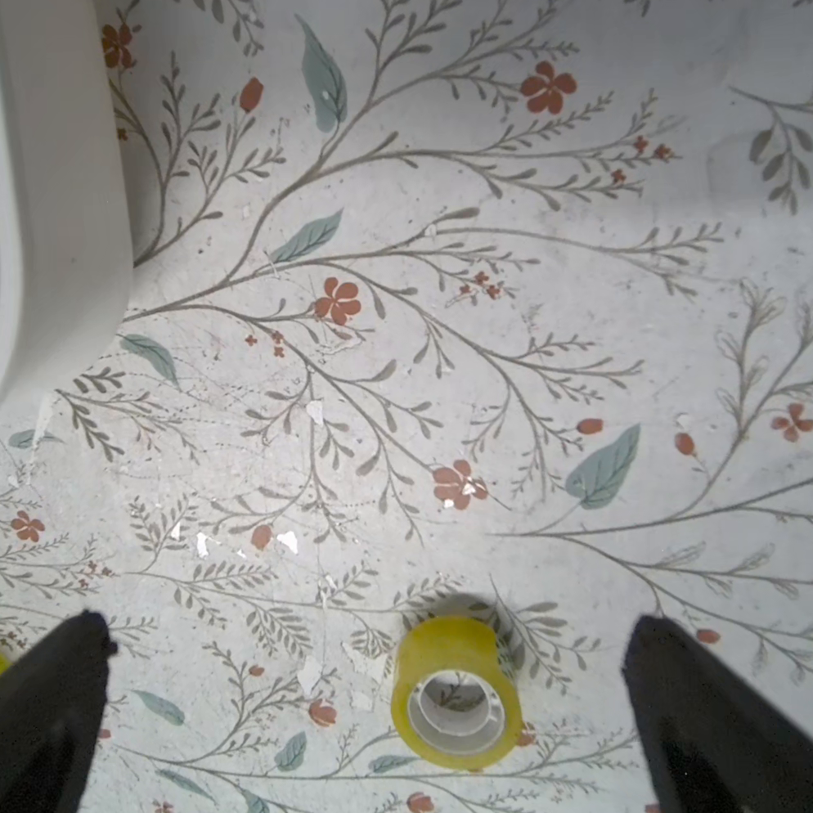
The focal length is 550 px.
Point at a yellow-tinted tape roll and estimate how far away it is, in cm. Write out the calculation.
Location: (455, 695)
Edge pixels: (392, 717), (504, 675)
Apparent size = √((504 - 392)² + (717 - 675)²) = 120 px
Physical size ≈ 4.5 cm
Distance = focal length · physical size / apparent size = 550 · 4.5 / 120 = 20.6 cm
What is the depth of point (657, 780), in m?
0.088
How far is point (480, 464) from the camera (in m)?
0.199
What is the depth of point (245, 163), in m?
0.185
